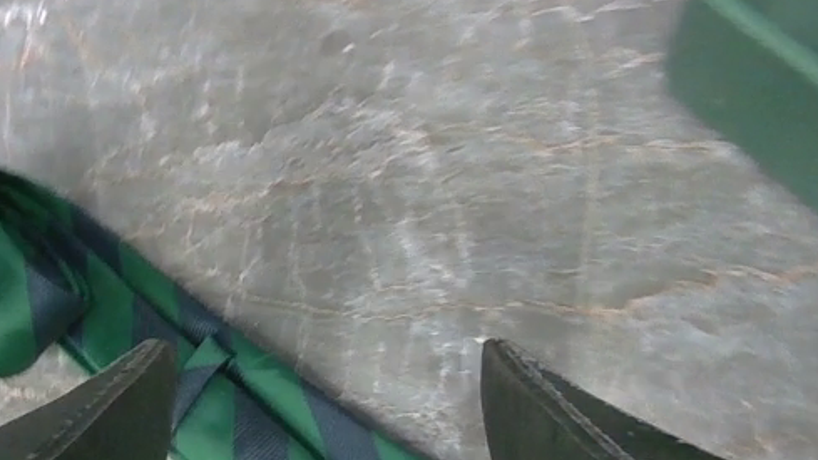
To slide the dark green-and-navy plaid fabric necktie to the nearest side edge of the photo, which way should it move, right or left?
1: right 2: left

2

If the gripper sweeps from the far left of the camera view to the far right, does it pass the dark green-and-navy plaid fabric necktie after or before passing its current position?
1: before 2: after

1

